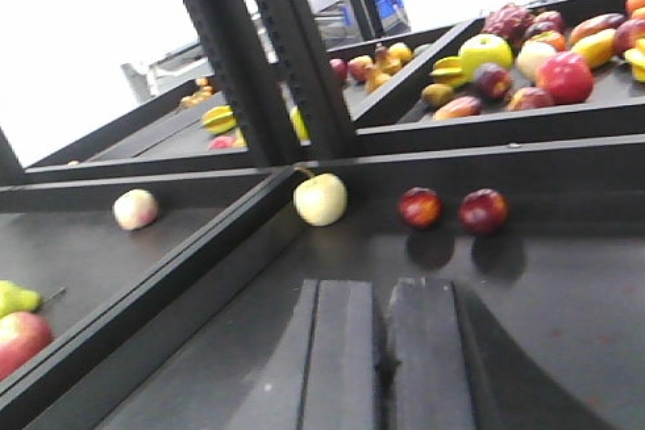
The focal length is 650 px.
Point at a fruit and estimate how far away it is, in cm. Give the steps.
Pixel: (483, 208)
Edges: (466, 228), (501, 194)
Span in the image = sqrt((501 - 466)^2 + (228 - 194)^2) = 49 px
Real span: about 6.4 cm
Depth = focal length * real span / span in the image = 650 * 6.4 / 49 = 84.9 cm
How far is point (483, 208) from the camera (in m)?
0.82
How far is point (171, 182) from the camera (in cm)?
131.0
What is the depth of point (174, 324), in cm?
85.0
